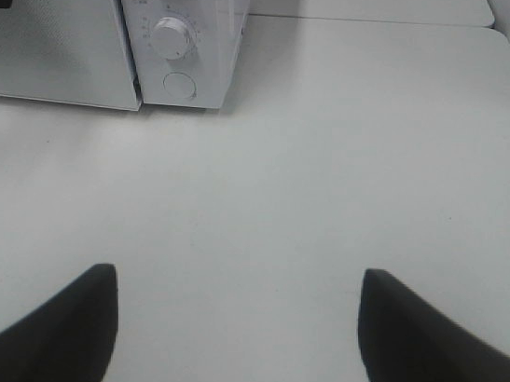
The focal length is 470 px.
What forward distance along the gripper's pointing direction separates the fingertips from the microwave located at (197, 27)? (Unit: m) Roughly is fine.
roughly 0.36 metres
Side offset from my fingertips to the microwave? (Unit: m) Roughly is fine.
left by 0.04 metres
